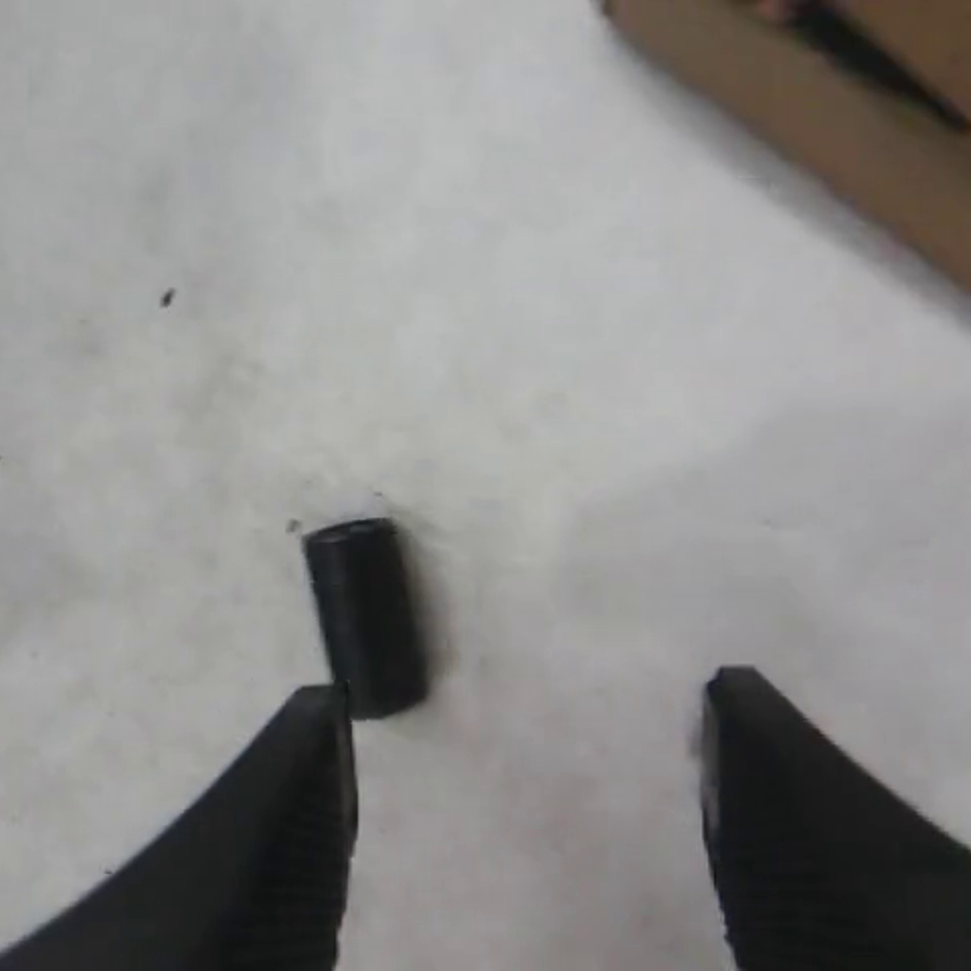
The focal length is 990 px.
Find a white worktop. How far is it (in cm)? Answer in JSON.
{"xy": [110, 243], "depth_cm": 19.9}
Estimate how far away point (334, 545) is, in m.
0.18
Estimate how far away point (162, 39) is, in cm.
19.8
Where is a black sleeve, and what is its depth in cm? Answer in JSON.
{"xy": [365, 613], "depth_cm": 18.2}
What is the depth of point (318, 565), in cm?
18.4
